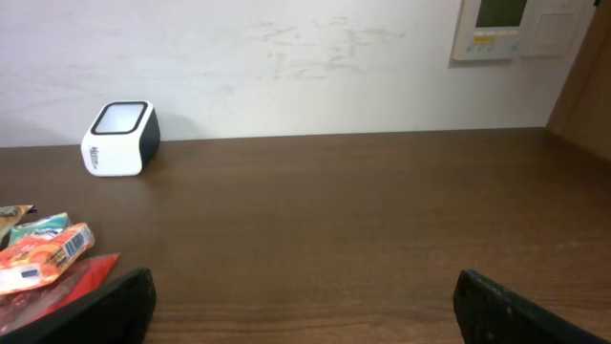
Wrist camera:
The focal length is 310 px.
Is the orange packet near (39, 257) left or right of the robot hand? Left
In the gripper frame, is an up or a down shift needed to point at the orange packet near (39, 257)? Down
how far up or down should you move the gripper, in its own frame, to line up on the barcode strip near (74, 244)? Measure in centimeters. Down: 10.8 centimeters
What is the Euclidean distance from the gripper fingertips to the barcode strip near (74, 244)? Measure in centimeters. About 28.4 centimeters
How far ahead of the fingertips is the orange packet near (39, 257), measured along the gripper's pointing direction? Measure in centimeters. About 12.4 centimeters
